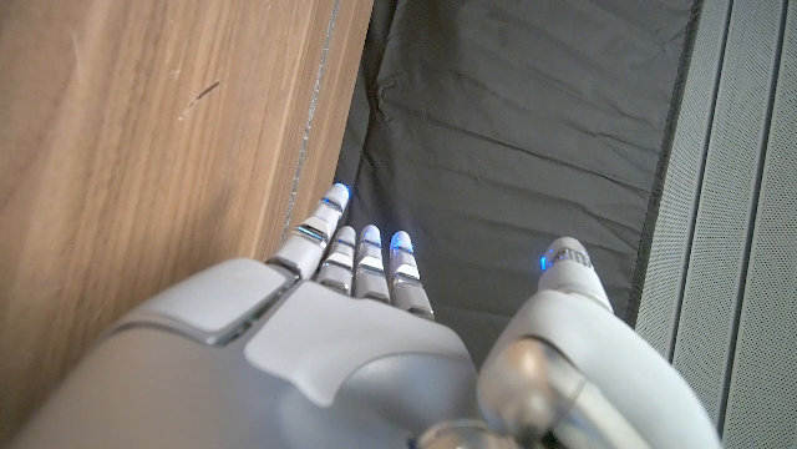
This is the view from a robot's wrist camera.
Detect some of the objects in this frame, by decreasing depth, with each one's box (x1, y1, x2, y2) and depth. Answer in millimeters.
- grey perforated metal panel: [635, 0, 730, 359]; 1240 mm
- black fabric sheet: [336, 0, 692, 364]; 660 mm

